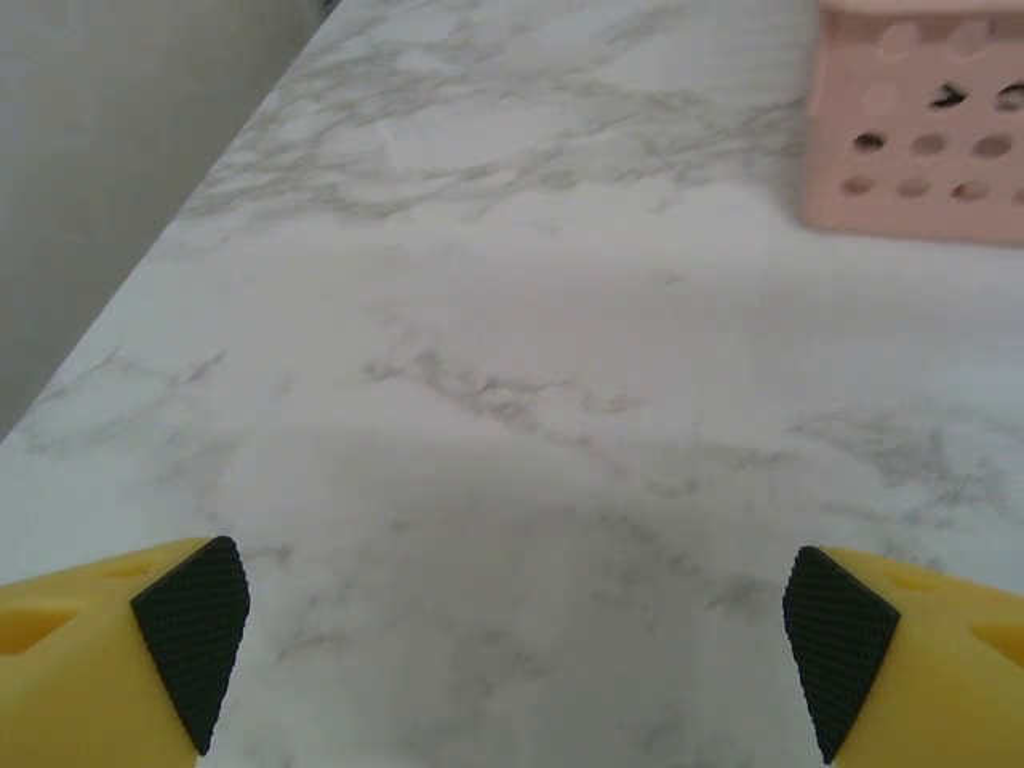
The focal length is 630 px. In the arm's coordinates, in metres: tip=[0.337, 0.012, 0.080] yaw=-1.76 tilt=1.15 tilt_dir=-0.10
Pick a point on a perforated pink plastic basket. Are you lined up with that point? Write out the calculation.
Perforated pink plastic basket: pixel (916, 143)
Where the gripper would land if lowered vertically: (574, 673)
Error right in the picture ≈ 0.107 m
Error up in the picture ≈ 0.124 m
Picture right, in the arm's axes = (cos(yaw), sin(yaw)) = (cos(-1.76), sin(-1.76)) = (-0.188, -0.982)
Picture up, in the arm's axes = (-sin(yaw), cos(yaw)) = (0.982, -0.188)
Move = error right × picture right + error up × picture up = 0.107 × (-0.188, -0.982) + 0.124 × (0.982, -0.188) = (0.102, -0.128) m
New position = tip + move = (0.337, 0.012) + (0.102, -0.128) = (0.439, -0.116) m
Distance to move = √(0.102² + (-0.128)²) = 0.164 m
Lined up (within 0.02 m)? 0.164 ≥ 0.02, so no
